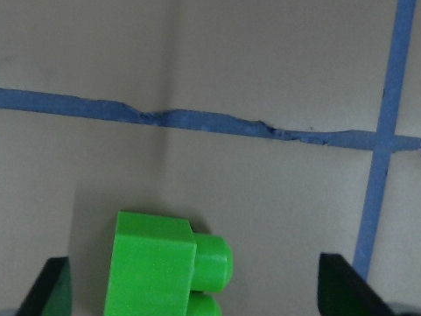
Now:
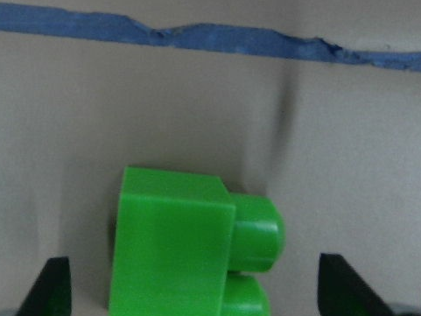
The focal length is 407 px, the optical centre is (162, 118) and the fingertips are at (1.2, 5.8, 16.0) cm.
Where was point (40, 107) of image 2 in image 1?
[57, 166]
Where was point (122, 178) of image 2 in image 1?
[116, 220]
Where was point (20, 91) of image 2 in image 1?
[43, 154]
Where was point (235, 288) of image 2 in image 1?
[197, 303]
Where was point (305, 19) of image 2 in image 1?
[251, 108]
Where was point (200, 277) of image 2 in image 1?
[170, 295]
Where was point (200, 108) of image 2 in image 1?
[175, 168]
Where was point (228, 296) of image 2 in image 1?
[191, 309]
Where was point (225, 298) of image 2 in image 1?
[188, 310]
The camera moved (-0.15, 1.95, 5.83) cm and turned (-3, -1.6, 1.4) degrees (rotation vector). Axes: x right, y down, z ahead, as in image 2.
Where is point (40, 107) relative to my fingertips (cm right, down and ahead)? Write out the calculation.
Same point in image 1: (57, 166)
Lens distortion: small
Corrected for the turn = (57, 166) rotated by (3, 1.6, -1.4) degrees = (70, 147)
Disparity in y = 147 - 107 = 40 px
Pixels from centre = 147 - 118 = 29 px
Depth = (focal length * move down - pixels from centre * move ahead) / disparity = (407 * 1.95 - 29 * 5.83) / 40 = (793.65 - 169.07) / 40 = 624.58 / 40 = 15.6 cm
Right of the camera = (x - centre x) * depth / focal length = (40 - 162) * 15.6 / 407 = -4.7 cm
Down from the camera = (y - centre y) * depth / focal length = (107 - 118) * 15.6 / 407 = -0.4 cm
From the fingertips = (right, down, depth) - fingertips = (-4.7, -0.4, 15.6) - (1.2, 5.8, 16.0) = (-5.9, -6.2, -0.4) cm
Between the fingers? no
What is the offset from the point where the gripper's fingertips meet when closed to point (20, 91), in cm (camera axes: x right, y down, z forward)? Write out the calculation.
Same point in image 1: (43, 154)
Lens distortion: small
Corrected for the turn = (43, 154) rotated by (3, 1.6, -1.4) degrees = (56, 135)
Disparity in y = 135 - 91 = 44 px
Pixels from centre = 135 - 118 = 17 px
Depth = (focal length * move down - pixels from centre * move ahead) / disparity = (407 * 1.95 - 17 * 5.83) / 44 = (793.65 - 99.11) / 44 = 694.54 / 44 = 15.8 cm
Right of the camera = (x - centre x) * depth / focal length = (20 - 162) * 15.8 / 407 = -5.5 cm
Down from the camera = (y - centre y) * depth / focal length = (91 - 118) * 15.8 / 407 = -1.0 cm
From the fingertips = (right, down, depth) - fingertips = (-5.5, -1.0, 15.8) - (1.2, 5.8, 16.0) = (-6.7, -6.8, -0.2) cm
Between the fingers? no
